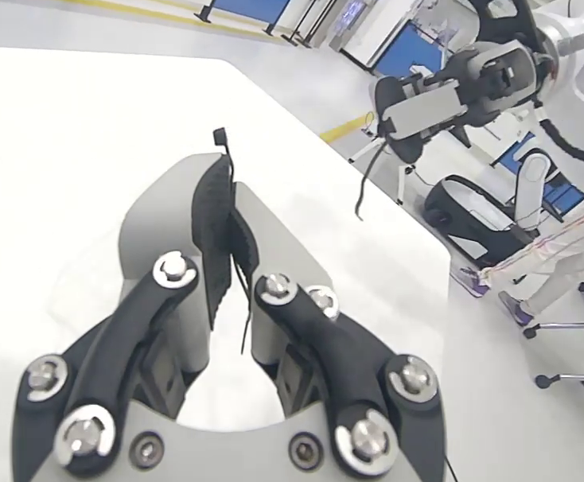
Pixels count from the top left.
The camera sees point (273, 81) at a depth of 2970mm.
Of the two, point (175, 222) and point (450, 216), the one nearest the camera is point (175, 222).
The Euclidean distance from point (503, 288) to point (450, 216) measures 507mm.
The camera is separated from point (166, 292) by 78mm.
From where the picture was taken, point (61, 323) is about 228mm away.
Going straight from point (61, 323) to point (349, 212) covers 451mm.
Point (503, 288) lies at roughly 2515mm from the camera.
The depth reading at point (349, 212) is 602mm.
